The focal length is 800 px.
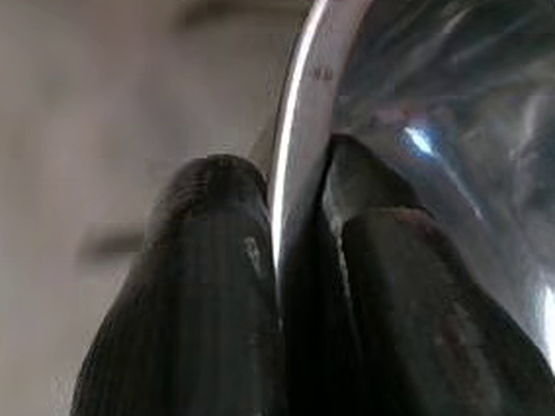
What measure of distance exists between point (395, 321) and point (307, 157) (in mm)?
25

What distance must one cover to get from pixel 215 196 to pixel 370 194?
17mm

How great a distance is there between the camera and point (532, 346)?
0.224 feet

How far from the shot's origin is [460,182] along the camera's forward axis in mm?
168

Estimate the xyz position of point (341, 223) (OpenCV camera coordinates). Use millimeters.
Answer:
(6, 1, 77)

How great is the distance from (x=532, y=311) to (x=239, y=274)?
13.5 cm

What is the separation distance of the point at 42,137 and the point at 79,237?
0.453 ft

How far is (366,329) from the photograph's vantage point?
67mm

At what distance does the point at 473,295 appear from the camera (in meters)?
0.068

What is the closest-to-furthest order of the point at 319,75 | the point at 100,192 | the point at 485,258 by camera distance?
the point at 319,75 → the point at 485,258 → the point at 100,192

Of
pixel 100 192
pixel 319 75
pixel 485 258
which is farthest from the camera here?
pixel 100 192

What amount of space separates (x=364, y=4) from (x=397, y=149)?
0.199 feet

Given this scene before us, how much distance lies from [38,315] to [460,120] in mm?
729

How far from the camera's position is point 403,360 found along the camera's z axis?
0.063m

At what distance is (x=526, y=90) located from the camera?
16.5 centimetres

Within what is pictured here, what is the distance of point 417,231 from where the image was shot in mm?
73

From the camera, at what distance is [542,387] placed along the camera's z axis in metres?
0.064

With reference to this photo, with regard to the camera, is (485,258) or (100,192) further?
(100,192)

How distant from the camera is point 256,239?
0.069m

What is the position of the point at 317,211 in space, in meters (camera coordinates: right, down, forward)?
(0.004, 0.000, 0.082)

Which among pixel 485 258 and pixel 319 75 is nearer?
pixel 319 75

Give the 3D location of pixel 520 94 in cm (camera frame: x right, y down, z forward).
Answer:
(5.0, -2.4, 16.5)
